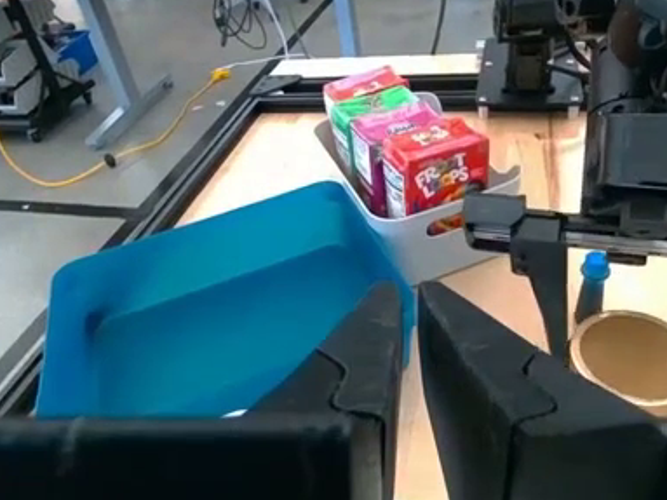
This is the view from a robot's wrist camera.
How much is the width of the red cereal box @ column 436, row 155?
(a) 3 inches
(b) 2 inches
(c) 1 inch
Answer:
a
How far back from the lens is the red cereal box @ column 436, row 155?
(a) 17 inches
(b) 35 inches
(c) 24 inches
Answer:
a
